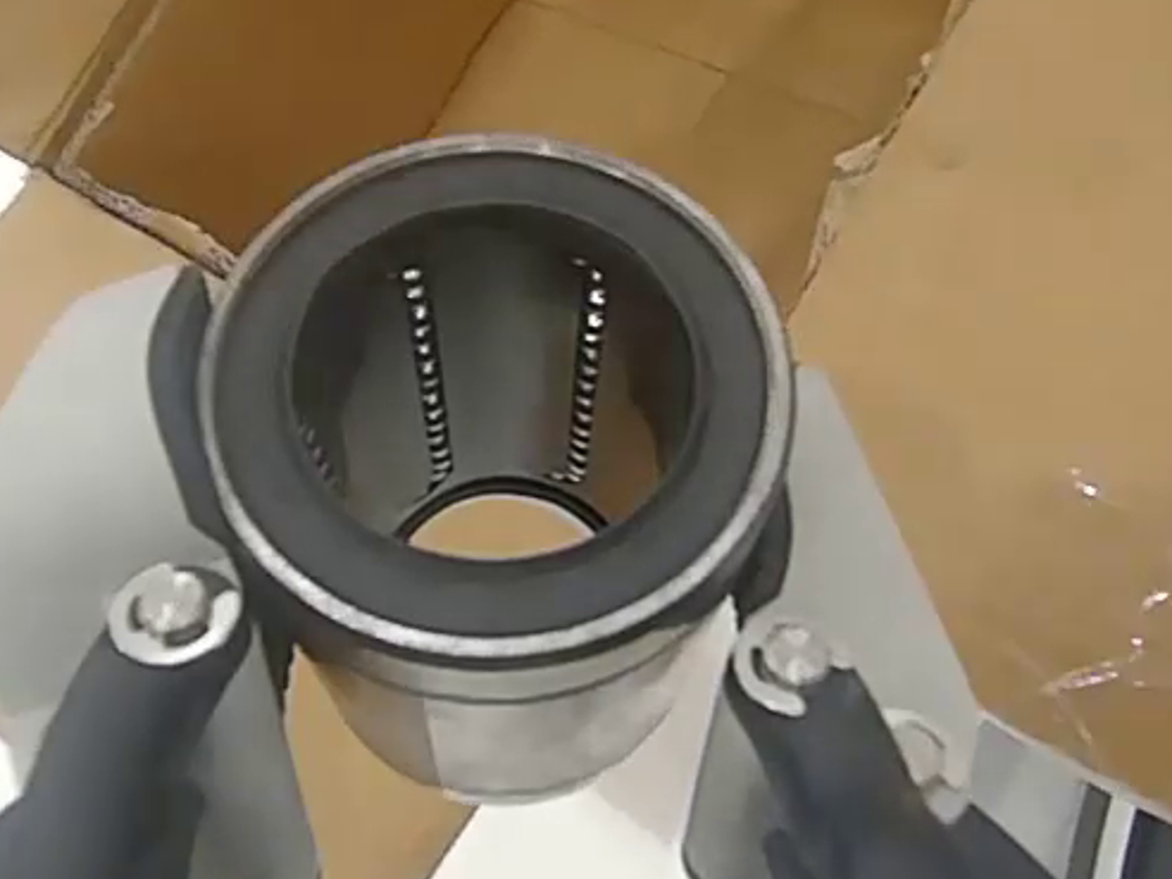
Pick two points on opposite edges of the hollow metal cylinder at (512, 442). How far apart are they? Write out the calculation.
Real span ≈ 5.1 cm
Endpoints: (278, 602), (758, 275)
Span in the image = √((758 - 278)² + (602 - 275)²) = 581 px
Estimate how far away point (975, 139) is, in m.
0.242
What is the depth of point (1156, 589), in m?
0.185
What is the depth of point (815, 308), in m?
0.249
